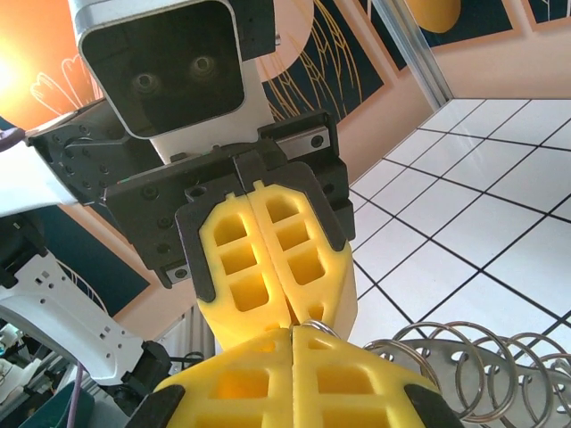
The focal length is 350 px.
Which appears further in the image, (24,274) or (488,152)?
(488,152)

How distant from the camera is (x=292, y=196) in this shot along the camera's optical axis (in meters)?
0.12

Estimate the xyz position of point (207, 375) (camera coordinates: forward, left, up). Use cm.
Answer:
(6.7, 1.5, -3.0)

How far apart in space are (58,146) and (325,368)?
0.759ft

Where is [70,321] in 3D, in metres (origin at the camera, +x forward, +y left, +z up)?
(0.422, 0.260, -0.125)

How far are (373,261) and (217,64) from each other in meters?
0.47

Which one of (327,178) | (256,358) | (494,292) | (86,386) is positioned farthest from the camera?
(86,386)

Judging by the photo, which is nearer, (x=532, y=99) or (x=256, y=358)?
(x=256, y=358)

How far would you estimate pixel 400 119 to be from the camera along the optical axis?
821mm

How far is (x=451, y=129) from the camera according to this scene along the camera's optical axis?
0.68 meters

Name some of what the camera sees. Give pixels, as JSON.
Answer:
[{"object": "keyring", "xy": [474, 365]}]

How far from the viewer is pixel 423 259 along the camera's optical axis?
0.48 m

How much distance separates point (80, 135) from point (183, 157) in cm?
11.1

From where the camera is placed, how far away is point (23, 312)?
0.40m

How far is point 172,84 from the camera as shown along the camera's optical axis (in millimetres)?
115

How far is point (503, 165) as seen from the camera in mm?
511

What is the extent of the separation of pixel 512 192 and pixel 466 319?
0.655 feet

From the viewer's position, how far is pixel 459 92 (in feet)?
2.50
